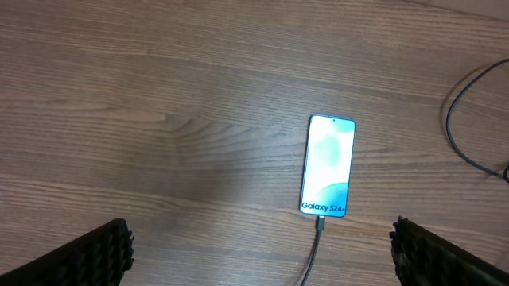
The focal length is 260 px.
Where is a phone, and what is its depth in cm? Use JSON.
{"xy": [331, 135], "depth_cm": 41.2}
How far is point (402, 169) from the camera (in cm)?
43.2
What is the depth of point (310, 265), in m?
0.41
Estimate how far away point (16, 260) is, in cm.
36.9
